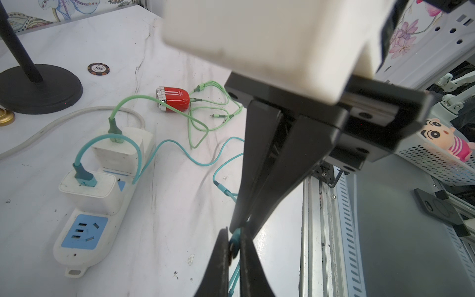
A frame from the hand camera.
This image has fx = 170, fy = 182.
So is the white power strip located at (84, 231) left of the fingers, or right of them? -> Going by the photo, left.
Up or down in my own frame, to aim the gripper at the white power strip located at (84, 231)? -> In gripper coordinates, pointing straight at the white power strip located at (84, 231) requires the gripper to move down.
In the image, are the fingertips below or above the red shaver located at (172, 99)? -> The fingertips appear below the red shaver located at (172, 99) in the image.
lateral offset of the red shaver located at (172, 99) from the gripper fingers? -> Roughly 134 mm left for the red shaver located at (172, 99).
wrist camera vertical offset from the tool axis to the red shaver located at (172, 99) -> Moving 7 mm up aligns it.
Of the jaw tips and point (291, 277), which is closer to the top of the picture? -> The jaw tips are closer to the top edge than point (291, 277).
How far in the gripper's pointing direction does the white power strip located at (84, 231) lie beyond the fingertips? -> That'd be 72 mm.
